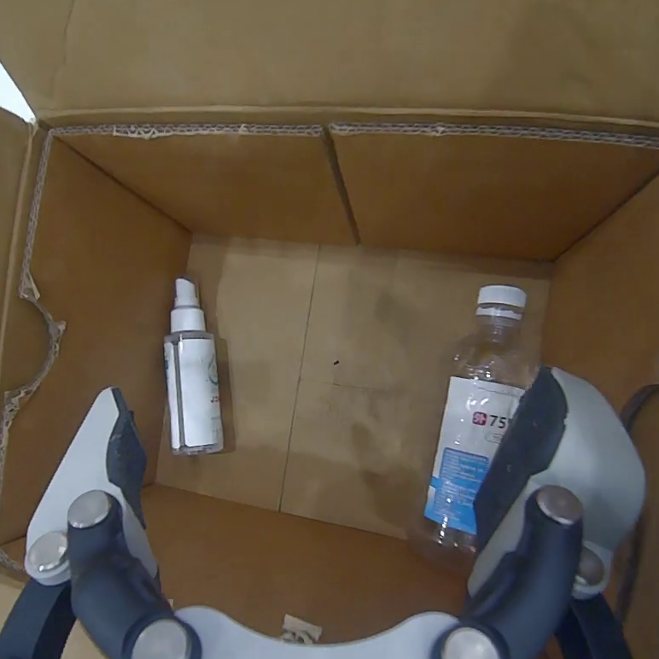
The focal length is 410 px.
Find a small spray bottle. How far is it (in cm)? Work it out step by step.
Pixel: (194, 384)
Opposite edges: (186, 276), (197, 454)
Span in pixels = sqrt((197 - 186)^2 + (454 - 276)^2) = 178 px
Physical span: about 13.9 cm
Distance = focal length * physical span / span in pixels = 410 * 13.9 / 178 = 32.0 cm
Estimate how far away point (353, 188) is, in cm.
22.8
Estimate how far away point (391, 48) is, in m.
0.14
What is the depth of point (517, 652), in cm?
6.2
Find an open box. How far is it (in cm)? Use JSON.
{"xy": [442, 41], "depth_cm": 13.5}
